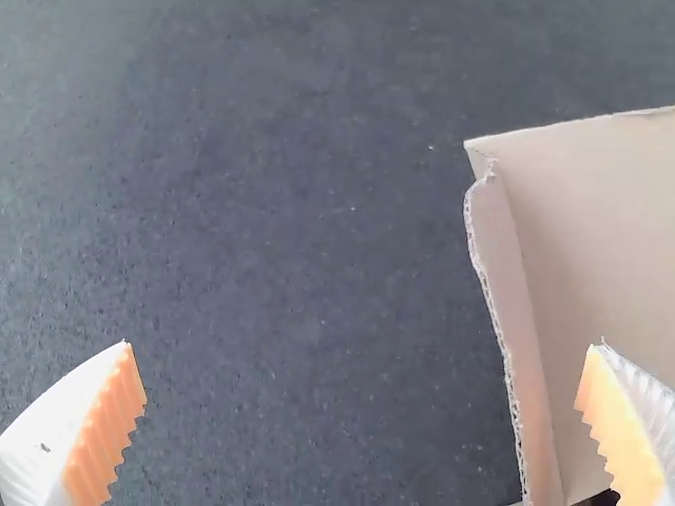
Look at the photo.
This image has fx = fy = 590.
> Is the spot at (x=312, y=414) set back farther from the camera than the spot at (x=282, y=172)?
no
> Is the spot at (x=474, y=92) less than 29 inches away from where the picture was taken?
yes
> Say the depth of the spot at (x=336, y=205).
approx. 12.5 inches
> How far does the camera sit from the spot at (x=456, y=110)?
approx. 13.6 inches
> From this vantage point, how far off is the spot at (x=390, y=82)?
approx. 13.9 inches
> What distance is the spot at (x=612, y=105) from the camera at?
approx. 13.7 inches
